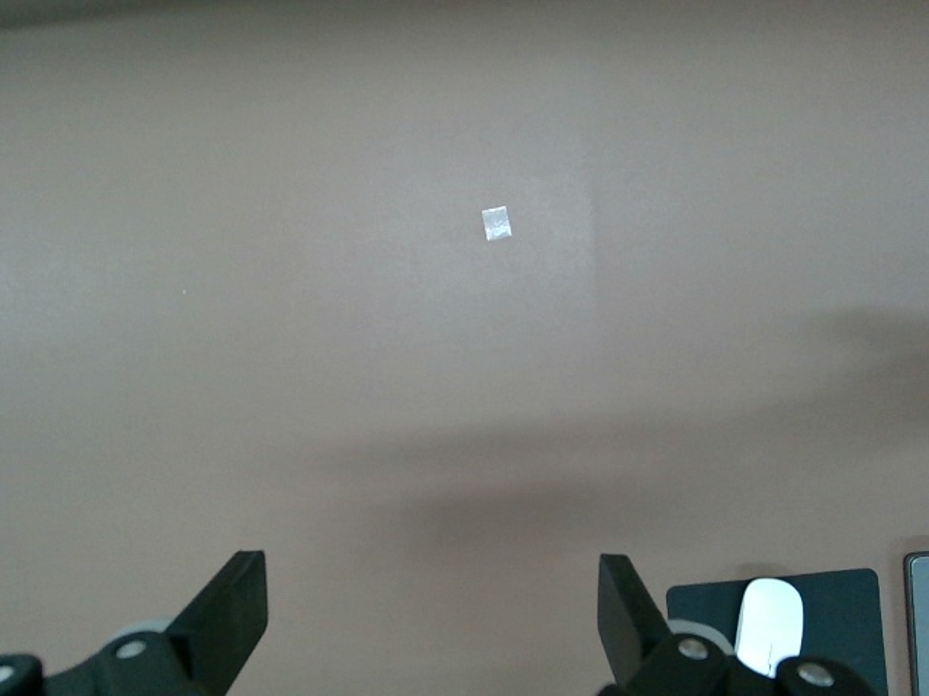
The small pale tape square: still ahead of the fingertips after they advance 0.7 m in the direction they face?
no
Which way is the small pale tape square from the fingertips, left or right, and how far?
0.036 m right
